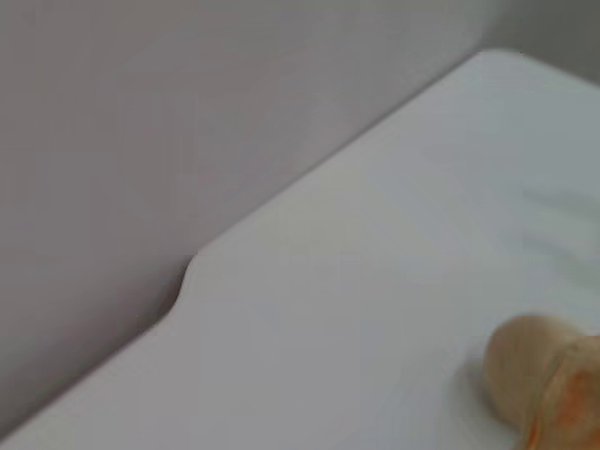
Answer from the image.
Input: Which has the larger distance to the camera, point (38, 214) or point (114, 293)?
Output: point (114, 293)
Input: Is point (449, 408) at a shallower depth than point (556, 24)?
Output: yep
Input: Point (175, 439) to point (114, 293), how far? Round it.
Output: 0.09 metres
